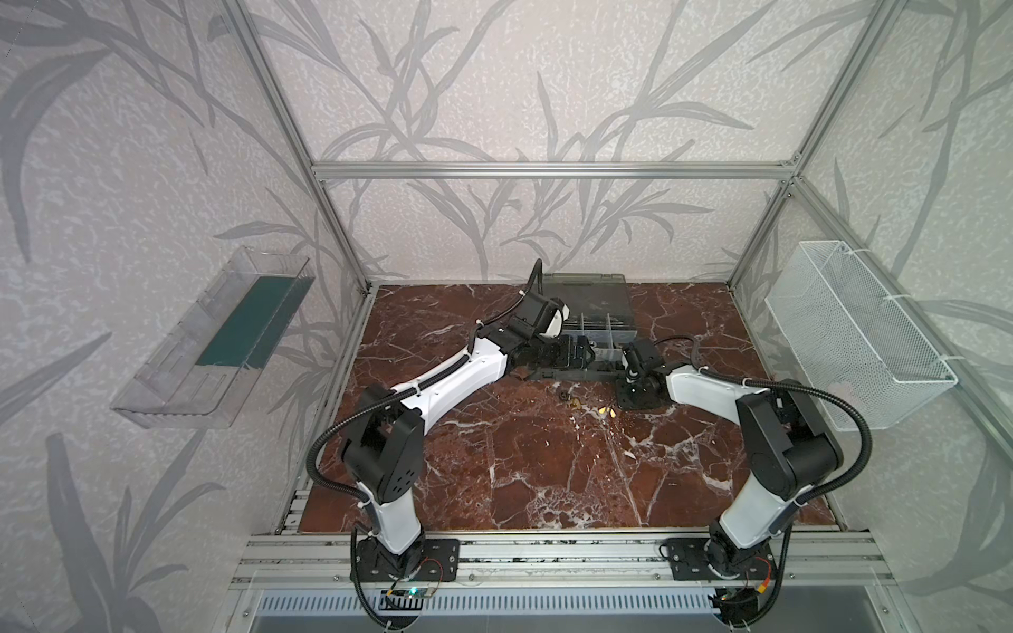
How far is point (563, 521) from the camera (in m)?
0.799
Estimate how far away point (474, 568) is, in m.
0.750
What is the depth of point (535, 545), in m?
0.780
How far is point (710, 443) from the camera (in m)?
0.913
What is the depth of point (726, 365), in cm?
105.2
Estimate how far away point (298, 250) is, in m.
0.957
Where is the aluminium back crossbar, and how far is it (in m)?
(776, 170), 0.966 m
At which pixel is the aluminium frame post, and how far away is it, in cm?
(758, 236), 111.6 cm
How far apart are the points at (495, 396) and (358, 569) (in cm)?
44.1
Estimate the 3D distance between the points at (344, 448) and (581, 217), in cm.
85.2
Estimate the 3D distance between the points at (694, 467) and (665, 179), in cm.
71.7
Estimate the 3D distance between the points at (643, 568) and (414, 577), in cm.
43.5
